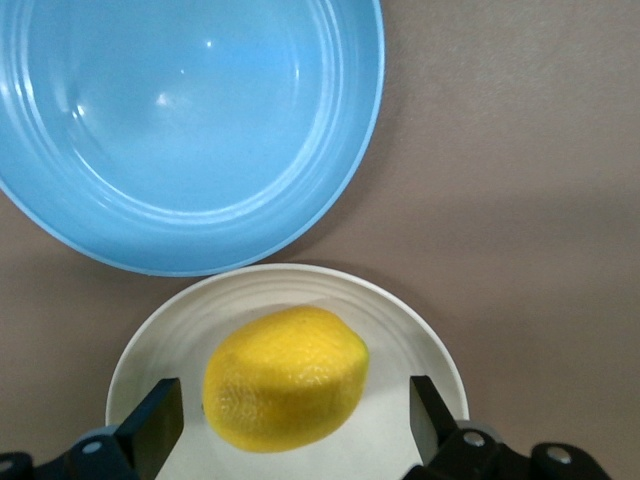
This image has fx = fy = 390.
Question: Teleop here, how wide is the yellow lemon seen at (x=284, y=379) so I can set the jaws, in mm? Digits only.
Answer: 81

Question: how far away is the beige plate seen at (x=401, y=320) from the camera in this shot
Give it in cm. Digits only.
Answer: 20.3

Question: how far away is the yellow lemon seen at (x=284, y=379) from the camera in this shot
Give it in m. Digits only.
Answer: 0.167

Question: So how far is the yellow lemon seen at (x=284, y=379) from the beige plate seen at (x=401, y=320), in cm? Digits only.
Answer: 7.1

